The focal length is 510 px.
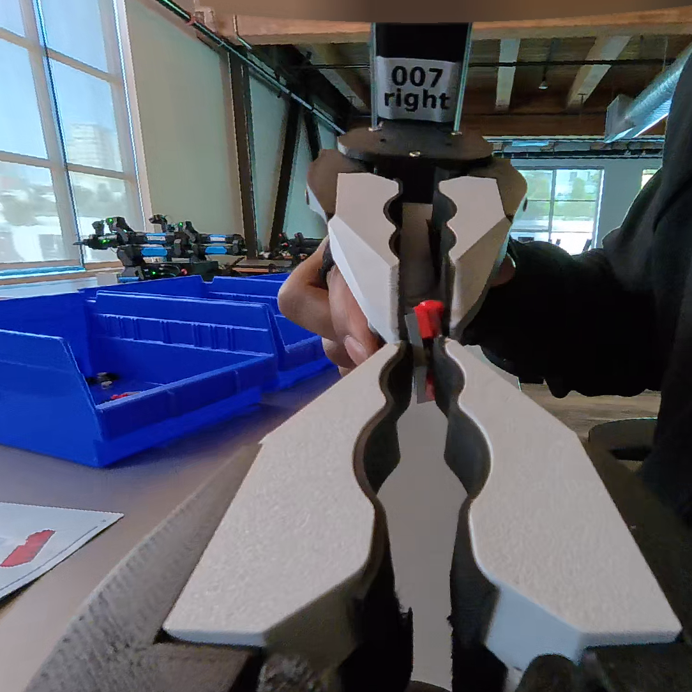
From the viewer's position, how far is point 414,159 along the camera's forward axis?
23.1 centimetres

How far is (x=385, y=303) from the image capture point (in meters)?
0.159

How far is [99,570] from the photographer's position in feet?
0.945

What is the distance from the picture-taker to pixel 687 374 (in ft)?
0.745

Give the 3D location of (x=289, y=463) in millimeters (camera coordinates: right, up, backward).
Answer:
(-9, -21, -91)

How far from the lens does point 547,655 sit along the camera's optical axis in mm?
58

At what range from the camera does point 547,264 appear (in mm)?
333

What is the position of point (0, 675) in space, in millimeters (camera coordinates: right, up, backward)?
(-138, -137, -221)

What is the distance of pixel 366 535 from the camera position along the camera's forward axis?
7.5cm

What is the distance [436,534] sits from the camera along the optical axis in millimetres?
300

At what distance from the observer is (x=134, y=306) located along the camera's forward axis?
0.650 metres

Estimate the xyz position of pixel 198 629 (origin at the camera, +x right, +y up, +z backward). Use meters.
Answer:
(-0.018, -0.036, -0.065)
